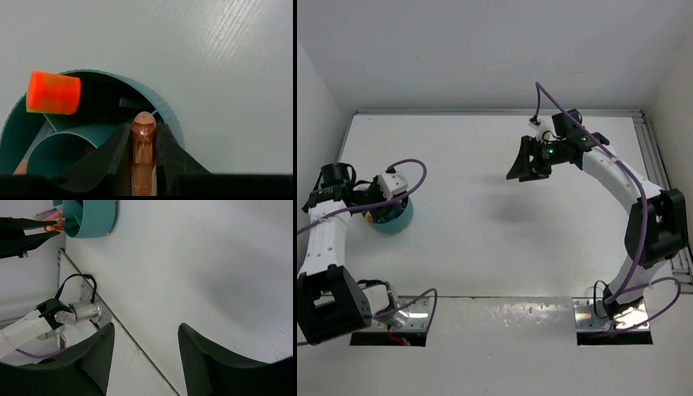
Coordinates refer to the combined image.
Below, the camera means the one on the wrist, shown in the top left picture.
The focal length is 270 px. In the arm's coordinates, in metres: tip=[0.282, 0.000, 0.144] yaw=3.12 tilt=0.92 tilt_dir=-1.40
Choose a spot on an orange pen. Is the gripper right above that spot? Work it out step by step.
Orange pen: pixel (143, 174)
Spot straight below the gripper: (181, 117)
Gap right in the image ≈ 0.006 m (measured parallel to the ground, though from here the point appears left of the landing spot)
Gap up in the image ≈ -0.019 m
Image right, in the arm's axes = (cos(yaw), sin(yaw)) = (cos(3.12), sin(3.12)) = (-1.000, 0.022)
Image up, in the arm's axes = (-sin(yaw), cos(yaw)) = (-0.022, -1.000)
Move = gap right × image right + gap up × image up = 0.006 × (-1.000, 0.022) + (-0.019) × (-0.022, -1.000) = (-0.006, 0.019) m
Target = tip + move = (0.282, 0.000) + (-0.006, 0.019) = (0.276, 0.019) m
Distance to move = √((-0.006)² + 0.019²) = 0.01992 m
Lined up (within 0.02 m)? 0.01992 < 0.02, so yes
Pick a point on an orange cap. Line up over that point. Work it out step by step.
Orange cap: pixel (53, 92)
Spot straight below the gripper: (181, 117)
Gap right in the image ≈ -0.071 m
Gap up in the image ≈ 0.022 m
Image right, in the arm's axes = (cos(yaw), sin(yaw)) = (cos(3.12), sin(3.12)) = (-1.000, 0.022)
Image up, in the arm's axes = (-sin(yaw), cos(yaw)) = (-0.022, -1.000)
Move = gap right × image right + gap up × image up = -0.071 × (-1.000, 0.022) + 0.022 × (-0.022, -1.000) = (0.071, -0.024) m
Target = tip + move = (0.282, 0.000) + (0.071, -0.024) = (0.353, -0.024) m
Distance to move = √(0.071² + (-0.024)²) = 0.075 m
Lined up before the move (within 0.02 m)? 0.075 ≥ 0.02, so no
